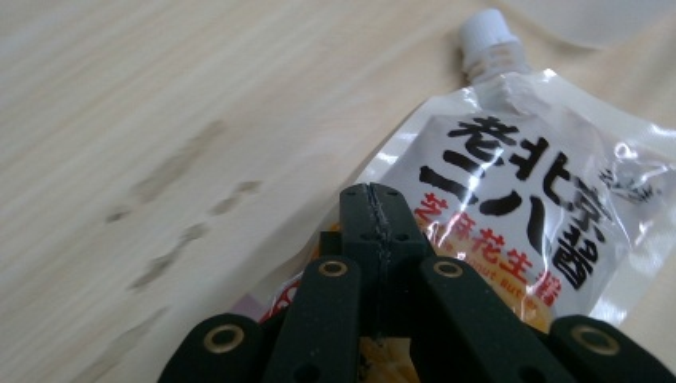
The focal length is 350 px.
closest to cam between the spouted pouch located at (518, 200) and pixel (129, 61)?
the spouted pouch located at (518, 200)
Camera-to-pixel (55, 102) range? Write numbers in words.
one hundred thirty millimetres
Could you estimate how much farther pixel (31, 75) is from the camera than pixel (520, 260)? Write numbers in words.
thirty-eight millimetres
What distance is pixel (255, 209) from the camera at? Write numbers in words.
one hundred twenty-two millimetres
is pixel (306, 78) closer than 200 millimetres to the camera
yep
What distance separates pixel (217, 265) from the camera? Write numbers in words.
one hundred fifteen millimetres
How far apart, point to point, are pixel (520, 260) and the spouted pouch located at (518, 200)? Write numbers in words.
eighteen millimetres
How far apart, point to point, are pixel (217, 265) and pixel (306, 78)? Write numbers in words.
seventy-eight millimetres
